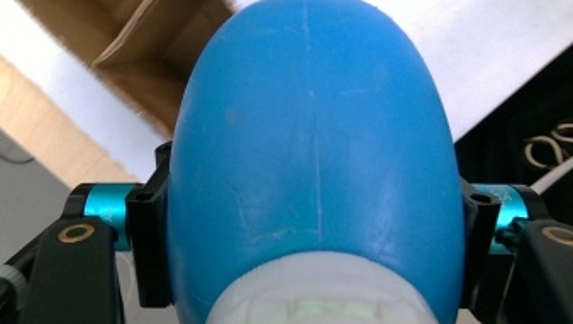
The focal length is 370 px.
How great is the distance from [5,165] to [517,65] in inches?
56.22

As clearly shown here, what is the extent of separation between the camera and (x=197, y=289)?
6.9 centimetres

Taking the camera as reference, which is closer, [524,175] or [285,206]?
[285,206]

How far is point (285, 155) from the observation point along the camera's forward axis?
0.070 meters

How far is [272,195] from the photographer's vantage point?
68mm

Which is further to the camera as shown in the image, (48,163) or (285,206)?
(48,163)

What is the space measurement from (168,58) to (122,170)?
0.150m

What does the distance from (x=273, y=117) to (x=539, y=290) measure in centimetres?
5.5

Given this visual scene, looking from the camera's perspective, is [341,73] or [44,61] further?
[44,61]

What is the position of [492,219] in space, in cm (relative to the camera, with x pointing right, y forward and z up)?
(4.4, 8.2, -1.2)

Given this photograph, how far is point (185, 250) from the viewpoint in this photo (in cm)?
7.1

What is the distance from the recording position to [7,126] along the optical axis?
0.429 metres

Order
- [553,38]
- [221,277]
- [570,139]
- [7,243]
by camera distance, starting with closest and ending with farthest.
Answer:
1. [221,277]
2. [553,38]
3. [570,139]
4. [7,243]

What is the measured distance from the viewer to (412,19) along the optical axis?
0.385m

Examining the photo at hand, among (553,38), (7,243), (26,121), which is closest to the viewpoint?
(553,38)

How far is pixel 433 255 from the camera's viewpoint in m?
0.070

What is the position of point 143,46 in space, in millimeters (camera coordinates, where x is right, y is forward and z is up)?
(-117, 290, 94)

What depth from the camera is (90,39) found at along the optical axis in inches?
10.88

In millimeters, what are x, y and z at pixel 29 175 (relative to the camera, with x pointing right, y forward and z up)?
(-871, 1188, -46)

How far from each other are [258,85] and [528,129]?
56.5 cm

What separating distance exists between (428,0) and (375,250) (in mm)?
383

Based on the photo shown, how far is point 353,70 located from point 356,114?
10 millimetres

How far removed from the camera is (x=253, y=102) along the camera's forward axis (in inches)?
2.93
